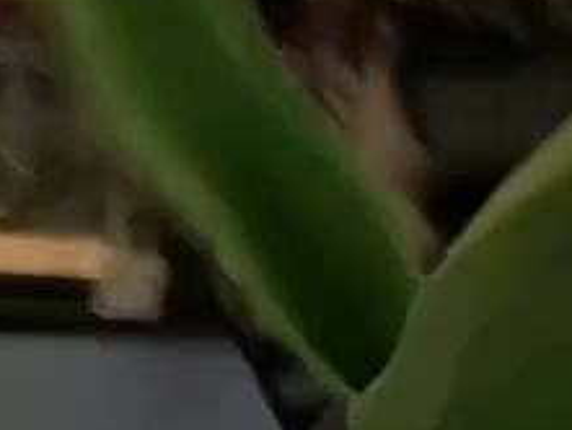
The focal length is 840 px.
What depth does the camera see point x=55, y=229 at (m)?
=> 2.884 m
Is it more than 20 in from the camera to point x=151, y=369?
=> Yes
